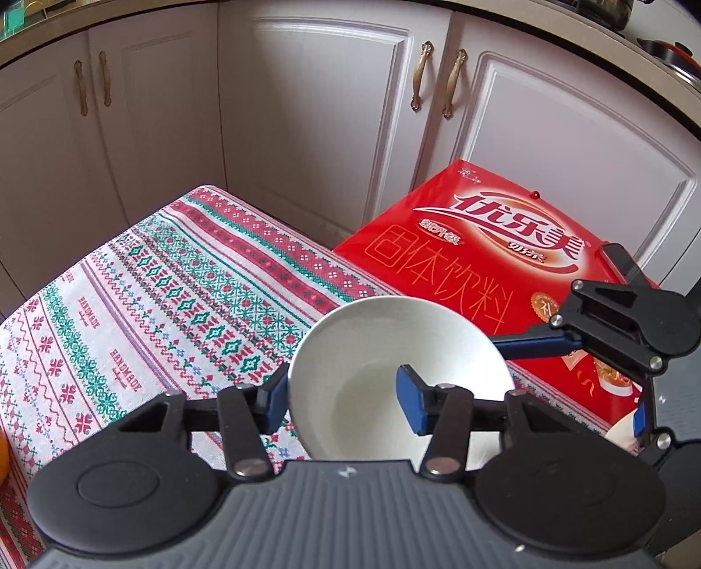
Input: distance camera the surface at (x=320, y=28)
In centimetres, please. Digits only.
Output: 50.9
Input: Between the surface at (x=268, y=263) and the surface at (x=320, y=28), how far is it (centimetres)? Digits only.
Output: 58.7
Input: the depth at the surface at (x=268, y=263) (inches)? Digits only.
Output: 10.0
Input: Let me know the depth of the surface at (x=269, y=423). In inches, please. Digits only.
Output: 4.0
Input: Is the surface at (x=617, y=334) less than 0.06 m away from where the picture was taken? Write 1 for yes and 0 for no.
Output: 0
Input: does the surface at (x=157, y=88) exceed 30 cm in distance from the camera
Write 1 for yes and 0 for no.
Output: 1
